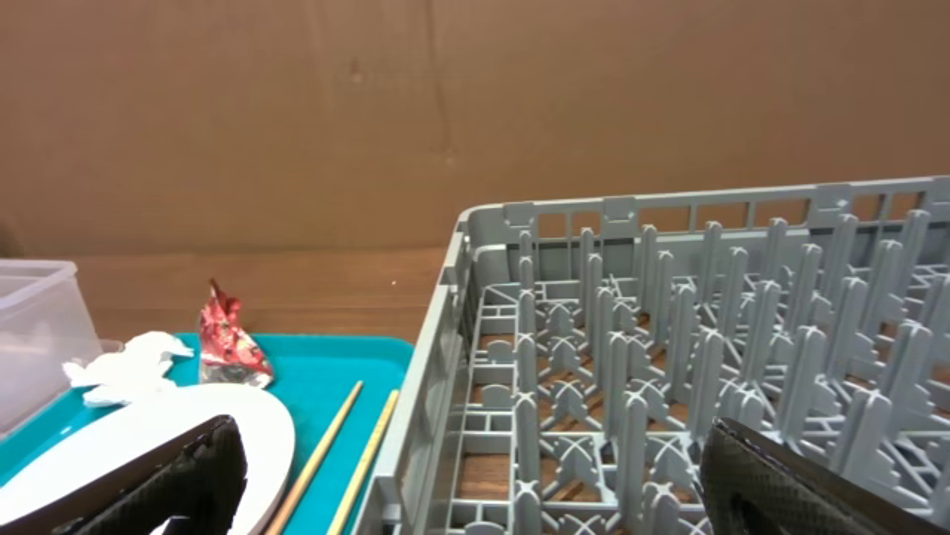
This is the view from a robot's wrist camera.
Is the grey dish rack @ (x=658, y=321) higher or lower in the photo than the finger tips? Higher.
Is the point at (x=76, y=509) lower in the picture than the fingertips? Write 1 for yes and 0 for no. 1.
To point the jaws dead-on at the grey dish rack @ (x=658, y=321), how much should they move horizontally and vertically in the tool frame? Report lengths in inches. 5.9 in right, then 5.2 in down.
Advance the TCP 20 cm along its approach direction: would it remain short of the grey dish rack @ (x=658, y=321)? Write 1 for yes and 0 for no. 1
